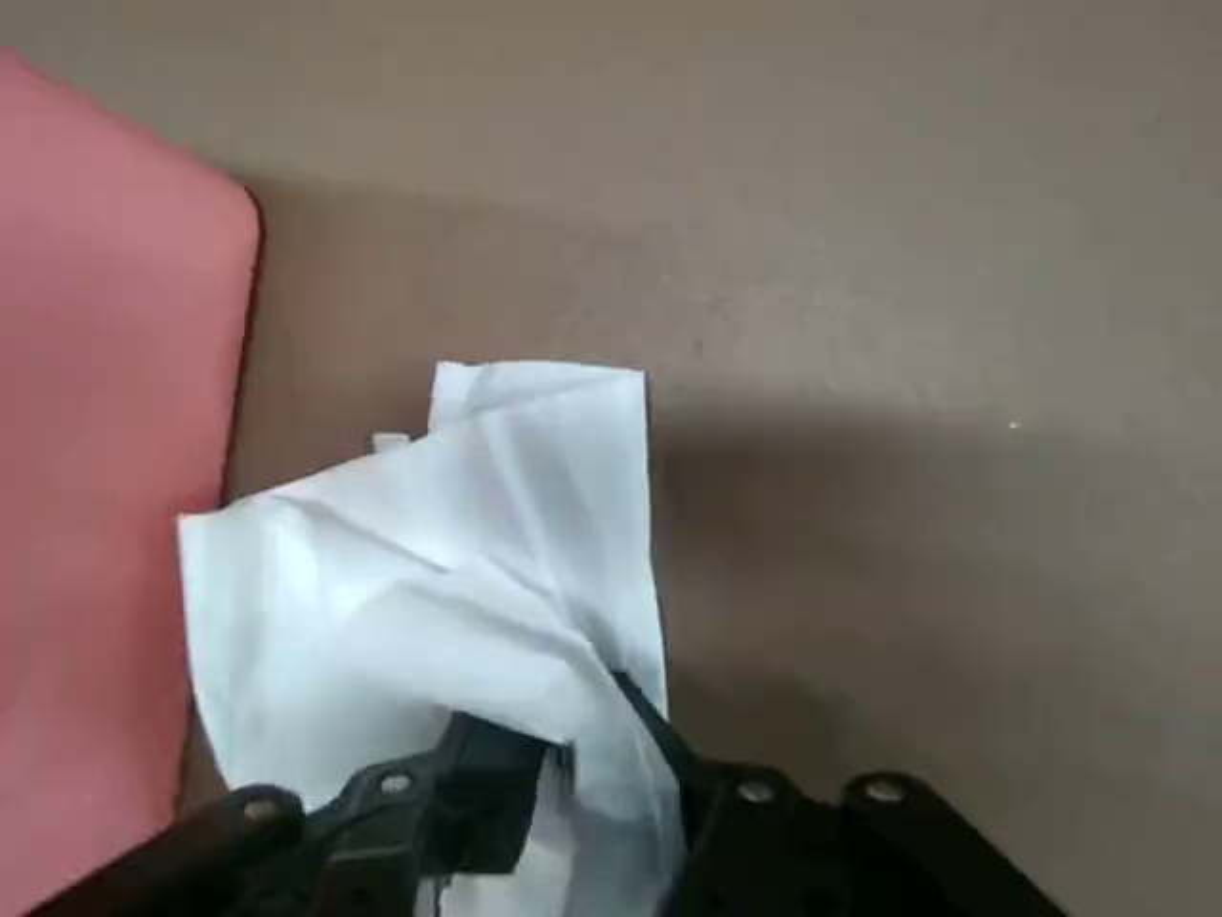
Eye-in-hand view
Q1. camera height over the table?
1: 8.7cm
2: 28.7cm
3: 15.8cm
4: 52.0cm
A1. 3

